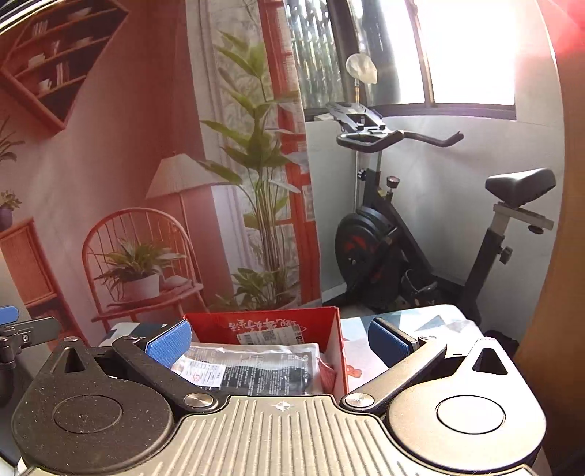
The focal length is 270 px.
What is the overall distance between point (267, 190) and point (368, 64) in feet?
3.272

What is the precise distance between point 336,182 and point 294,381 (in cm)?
125.2

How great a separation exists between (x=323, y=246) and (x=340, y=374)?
1192 millimetres

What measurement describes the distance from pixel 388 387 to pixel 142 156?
911 mm

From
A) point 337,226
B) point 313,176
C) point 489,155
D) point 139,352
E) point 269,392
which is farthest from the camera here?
point 337,226

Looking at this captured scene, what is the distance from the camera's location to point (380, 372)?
47.5 cm

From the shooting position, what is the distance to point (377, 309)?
4.298 feet

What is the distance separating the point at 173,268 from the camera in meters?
0.929

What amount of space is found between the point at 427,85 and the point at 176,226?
1.320 meters

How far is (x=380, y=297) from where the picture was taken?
1239 millimetres

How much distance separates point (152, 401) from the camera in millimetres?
52

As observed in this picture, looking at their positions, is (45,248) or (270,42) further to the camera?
(270,42)

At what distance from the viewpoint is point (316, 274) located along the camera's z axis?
46.68 inches

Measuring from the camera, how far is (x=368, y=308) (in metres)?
1.376

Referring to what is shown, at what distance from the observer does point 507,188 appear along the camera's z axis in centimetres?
52.0

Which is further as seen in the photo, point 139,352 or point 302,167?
point 302,167

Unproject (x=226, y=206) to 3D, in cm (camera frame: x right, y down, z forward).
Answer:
(-18.8, -17.4, 93.4)

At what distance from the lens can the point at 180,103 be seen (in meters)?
0.747

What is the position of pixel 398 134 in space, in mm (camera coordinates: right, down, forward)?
(335, -343, 665)

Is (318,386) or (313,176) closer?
(318,386)

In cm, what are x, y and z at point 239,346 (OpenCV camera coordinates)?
(-7.1, 15.7, 45.8)

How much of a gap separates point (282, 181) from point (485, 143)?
2.679 ft

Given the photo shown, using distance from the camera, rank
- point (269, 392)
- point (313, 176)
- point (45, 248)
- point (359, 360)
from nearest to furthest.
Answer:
point (269, 392), point (359, 360), point (45, 248), point (313, 176)
